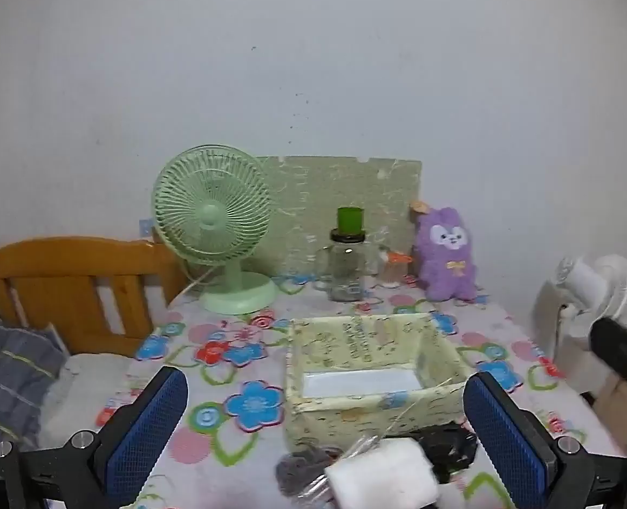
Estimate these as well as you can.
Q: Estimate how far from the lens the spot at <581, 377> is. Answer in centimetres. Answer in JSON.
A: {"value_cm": 99.9}
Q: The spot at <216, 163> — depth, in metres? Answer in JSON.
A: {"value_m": 0.499}
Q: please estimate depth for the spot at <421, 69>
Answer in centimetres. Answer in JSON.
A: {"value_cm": 64.8}
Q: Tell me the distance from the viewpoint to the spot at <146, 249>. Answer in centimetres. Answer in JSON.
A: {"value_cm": 73.1}
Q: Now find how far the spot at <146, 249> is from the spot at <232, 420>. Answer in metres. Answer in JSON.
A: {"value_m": 0.520}
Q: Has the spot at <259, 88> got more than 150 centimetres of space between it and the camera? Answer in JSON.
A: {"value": false}
